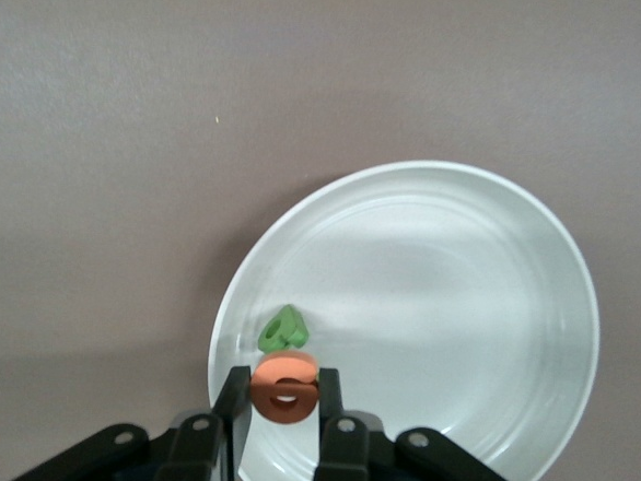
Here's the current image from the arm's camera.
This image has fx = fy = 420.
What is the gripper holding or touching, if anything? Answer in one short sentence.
The gripper has a rounded orange object with a hole in it between its fingers.

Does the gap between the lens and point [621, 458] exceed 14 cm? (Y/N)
Y

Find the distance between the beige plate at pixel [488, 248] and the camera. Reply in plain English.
The camera is 22.6 cm from the beige plate at pixel [488, 248].

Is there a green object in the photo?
Yes, there is.

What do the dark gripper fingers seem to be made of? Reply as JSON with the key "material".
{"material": "plastic"}

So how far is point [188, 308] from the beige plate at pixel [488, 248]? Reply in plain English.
Best guess: 15.9 cm.

